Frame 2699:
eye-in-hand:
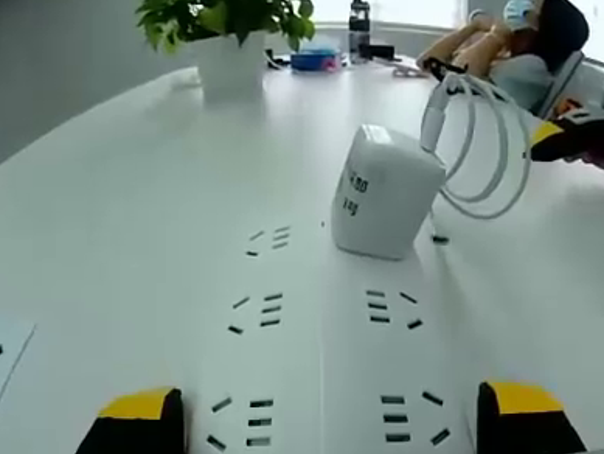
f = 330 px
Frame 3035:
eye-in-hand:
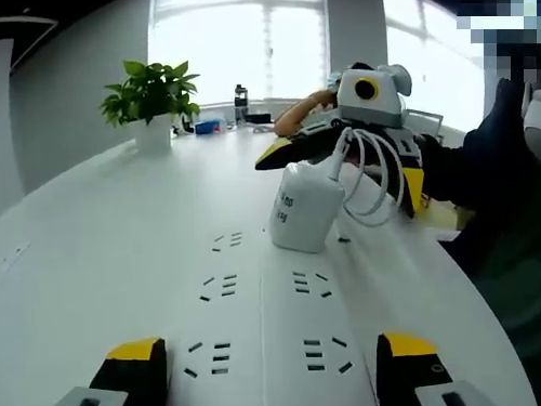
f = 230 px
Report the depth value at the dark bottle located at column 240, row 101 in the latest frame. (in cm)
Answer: 114.4
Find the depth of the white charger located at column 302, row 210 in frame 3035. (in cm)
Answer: 13.8
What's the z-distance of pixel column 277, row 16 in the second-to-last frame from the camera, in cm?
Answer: 53.8
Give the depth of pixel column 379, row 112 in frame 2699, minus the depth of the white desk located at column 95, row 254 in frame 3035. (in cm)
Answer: 25.1
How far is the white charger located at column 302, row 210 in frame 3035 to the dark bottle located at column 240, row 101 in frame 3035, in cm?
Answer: 116.3
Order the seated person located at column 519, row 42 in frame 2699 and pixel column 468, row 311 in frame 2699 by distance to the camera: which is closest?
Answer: pixel column 468, row 311 in frame 2699
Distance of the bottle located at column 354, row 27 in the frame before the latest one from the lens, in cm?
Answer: 94.1
